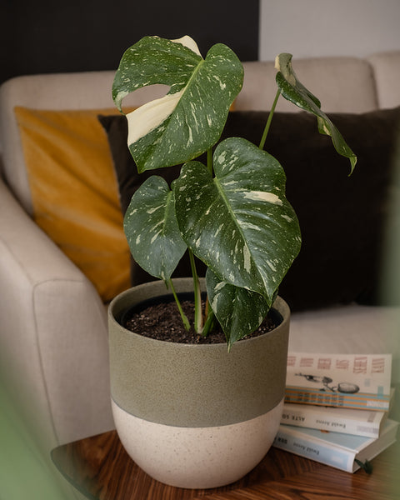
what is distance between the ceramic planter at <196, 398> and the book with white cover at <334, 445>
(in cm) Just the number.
25.5
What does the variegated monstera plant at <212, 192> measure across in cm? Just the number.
32.7
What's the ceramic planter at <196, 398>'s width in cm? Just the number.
22.5
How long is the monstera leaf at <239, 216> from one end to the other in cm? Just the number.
17.8
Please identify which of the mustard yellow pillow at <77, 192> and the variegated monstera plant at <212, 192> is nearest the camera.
variegated monstera plant
